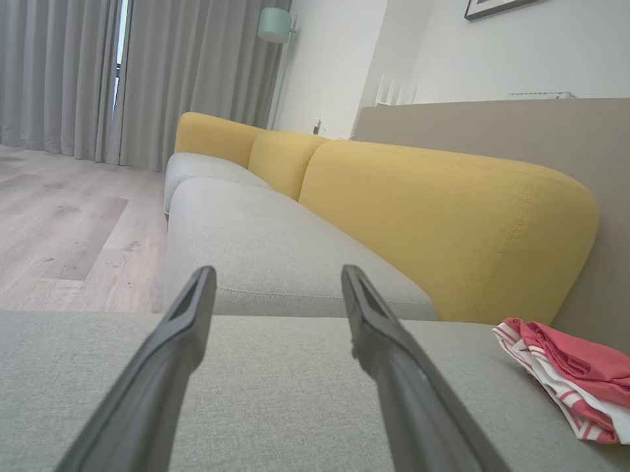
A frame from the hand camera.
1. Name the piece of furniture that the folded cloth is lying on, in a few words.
A grey sofa seat
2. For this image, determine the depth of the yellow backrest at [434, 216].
About 86.2 cm from the camera.
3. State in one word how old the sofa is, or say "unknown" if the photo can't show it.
Unknown
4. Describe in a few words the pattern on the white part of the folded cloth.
Red stripes
